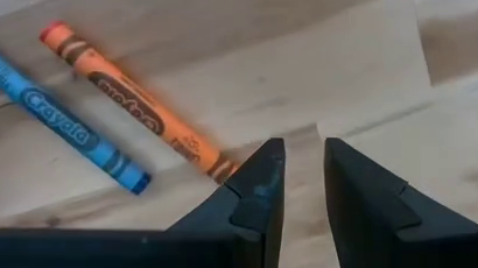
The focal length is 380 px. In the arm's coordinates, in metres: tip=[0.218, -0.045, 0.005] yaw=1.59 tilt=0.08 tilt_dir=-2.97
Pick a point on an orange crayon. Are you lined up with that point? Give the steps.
Orange crayon: pixel (131, 100)
Where the gripper would land: (303, 133)
Error right in the image ≈ -0.056 m
Error up in the image ≈ 0.012 m
Image right, in the arm's axes = (cos(yaw), sin(yaw)) = (cos(1.59), sin(1.59)) = (-0.019, 1.000)
Image up, in the arm's axes = (-sin(yaw), cos(yaw)) = (-1.000, -0.019)
Move = error right × image right + error up × image up = -0.056 × (-0.019, 1.000) + 0.012 × (-1.000, -0.019) = (-0.011, -0.056) m
New position = tip + move = (0.218, -0.045) + (-0.011, -0.056) = (0.207, -0.101) m
Distance to move = √((-0.011)² + (-0.056)²) = 0.057 m
Lined up (within 0.02 m)? 0.057 ≥ 0.02, so no
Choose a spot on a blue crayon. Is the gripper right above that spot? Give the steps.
Blue crayon: pixel (26, 98)
Where the gripper would land: (303, 133)
Error right in the image ≈ -0.091 m
Error up in the image ≈ 0.013 m
Image right, in the arm's axes = (cos(yaw), sin(yaw)) = (cos(1.59), sin(1.59)) = (-0.019, 1.000)
Image up, in the arm's axes = (-sin(yaw), cos(yaw)) = (-1.000, -0.019)
Move = error right × image right + error up × image up = -0.091 × (-0.019, 1.000) + 0.013 × (-1.000, -0.019) = (-0.011, -0.091) m
New position = tip + move = (0.218, -0.045) + (-0.011, -0.091) = (0.207, -0.136) m
Distance to move = √((-0.011)² + (-0.091)²) = 0.092 m
Lined up (within 0.02 m)? 0.092 ≥ 0.02, so no
